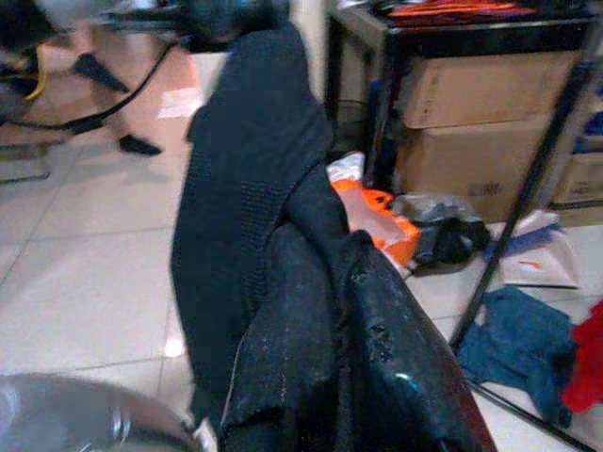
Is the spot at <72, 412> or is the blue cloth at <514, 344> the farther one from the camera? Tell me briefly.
The blue cloth at <514, 344> is farther.
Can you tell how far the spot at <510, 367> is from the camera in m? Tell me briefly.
About 0.889 m from the camera.
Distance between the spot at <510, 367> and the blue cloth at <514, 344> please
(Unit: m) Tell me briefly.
0.057 m or so.
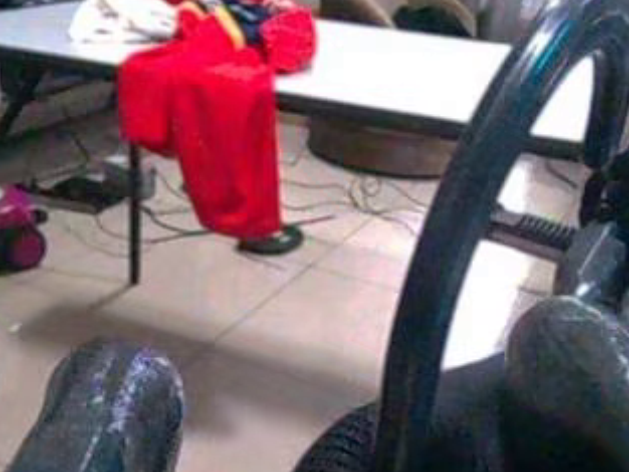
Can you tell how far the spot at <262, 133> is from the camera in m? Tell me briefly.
About 1.067 m from the camera.
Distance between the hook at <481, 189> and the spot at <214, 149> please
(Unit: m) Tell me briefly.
1.011 m or so.
